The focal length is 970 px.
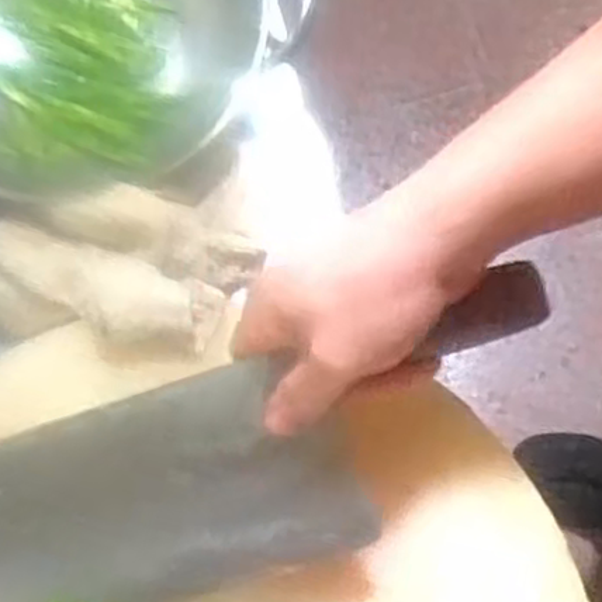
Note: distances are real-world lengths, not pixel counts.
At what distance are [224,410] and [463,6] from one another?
3.935 feet

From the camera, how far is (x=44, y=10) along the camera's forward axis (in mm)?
614

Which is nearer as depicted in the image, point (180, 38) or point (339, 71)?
point (180, 38)

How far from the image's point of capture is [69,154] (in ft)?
1.947

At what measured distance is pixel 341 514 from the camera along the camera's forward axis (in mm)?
463

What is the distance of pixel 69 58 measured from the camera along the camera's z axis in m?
0.610

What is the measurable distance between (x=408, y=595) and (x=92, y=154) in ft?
1.035

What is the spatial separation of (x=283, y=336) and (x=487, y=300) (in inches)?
3.69

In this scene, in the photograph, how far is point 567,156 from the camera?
372 mm

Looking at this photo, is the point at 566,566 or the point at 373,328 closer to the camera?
the point at 373,328

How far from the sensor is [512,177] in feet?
1.240

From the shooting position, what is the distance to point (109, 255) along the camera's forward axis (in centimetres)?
55.4

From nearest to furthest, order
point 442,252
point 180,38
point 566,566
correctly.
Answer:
1. point 442,252
2. point 566,566
3. point 180,38

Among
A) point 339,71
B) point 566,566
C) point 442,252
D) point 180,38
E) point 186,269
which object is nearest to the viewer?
point 442,252

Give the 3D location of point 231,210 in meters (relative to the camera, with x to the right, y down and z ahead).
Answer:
(-0.041, -0.054, 0.586)

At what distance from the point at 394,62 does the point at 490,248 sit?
1.133m

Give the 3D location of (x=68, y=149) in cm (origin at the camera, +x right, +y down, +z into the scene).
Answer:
(-13.9, -9.0, 59.4)

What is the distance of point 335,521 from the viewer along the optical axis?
0.464 metres

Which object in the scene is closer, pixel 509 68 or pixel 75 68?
pixel 75 68

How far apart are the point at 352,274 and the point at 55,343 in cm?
21.3

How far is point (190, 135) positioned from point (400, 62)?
949 mm

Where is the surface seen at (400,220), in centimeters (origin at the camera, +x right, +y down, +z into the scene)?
(4.1, -3.3, 39.7)

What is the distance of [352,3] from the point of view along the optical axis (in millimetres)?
1484
